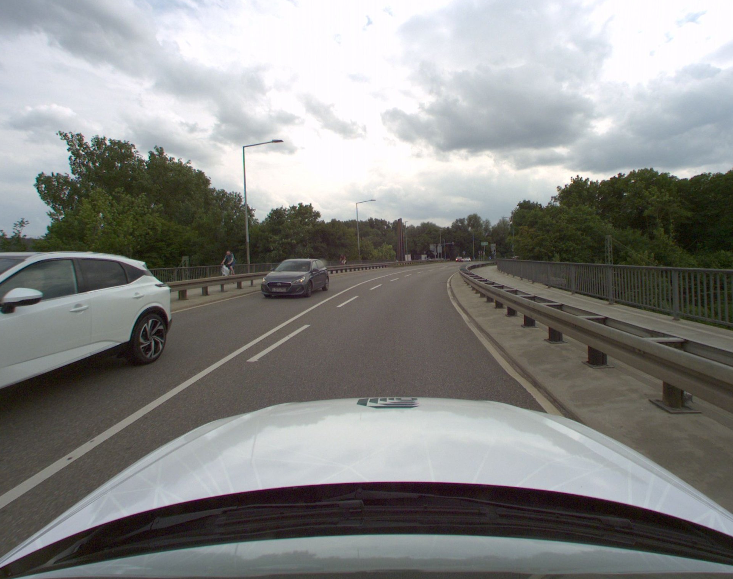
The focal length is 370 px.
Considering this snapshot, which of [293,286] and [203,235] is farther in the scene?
[203,235]

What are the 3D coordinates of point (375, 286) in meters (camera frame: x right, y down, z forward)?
(0.46, -0.17, 18.24)

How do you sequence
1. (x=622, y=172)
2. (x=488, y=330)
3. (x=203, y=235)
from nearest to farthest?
(x=488, y=330), (x=203, y=235), (x=622, y=172)

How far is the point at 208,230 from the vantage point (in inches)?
2132

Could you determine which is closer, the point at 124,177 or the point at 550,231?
the point at 550,231

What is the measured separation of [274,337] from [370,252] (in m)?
54.7

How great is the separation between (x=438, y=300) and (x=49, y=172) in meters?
77.7

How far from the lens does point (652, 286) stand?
24.5 feet

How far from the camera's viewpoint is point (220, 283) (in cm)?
1550

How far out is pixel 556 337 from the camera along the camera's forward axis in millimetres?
5907

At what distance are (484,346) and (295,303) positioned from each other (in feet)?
23.6

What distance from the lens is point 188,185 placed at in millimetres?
73641

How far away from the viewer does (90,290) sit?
4298 millimetres

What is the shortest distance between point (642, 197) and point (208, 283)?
269ft

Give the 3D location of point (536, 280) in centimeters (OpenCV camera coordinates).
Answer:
(736, -37, 1579)

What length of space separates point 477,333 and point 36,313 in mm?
6418

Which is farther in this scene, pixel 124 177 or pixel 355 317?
pixel 124 177

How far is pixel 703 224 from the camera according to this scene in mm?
63990

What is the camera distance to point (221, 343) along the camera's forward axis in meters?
6.71

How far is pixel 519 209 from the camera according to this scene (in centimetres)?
6794

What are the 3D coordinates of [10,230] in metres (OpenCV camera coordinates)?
(-61.72, -10.29, 66.39)

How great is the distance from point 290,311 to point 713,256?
70017mm

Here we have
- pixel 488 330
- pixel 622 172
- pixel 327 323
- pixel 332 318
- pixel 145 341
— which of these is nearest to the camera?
pixel 145 341
